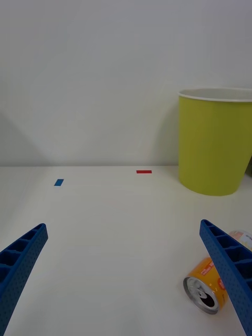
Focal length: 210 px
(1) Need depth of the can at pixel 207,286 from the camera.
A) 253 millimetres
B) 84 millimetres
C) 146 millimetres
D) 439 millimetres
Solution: A
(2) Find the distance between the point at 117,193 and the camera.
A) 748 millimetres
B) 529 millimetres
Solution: B
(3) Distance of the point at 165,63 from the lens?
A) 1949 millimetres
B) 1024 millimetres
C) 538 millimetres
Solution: C
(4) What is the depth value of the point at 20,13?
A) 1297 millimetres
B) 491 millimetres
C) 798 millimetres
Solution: B
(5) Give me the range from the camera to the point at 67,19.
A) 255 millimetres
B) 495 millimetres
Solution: B
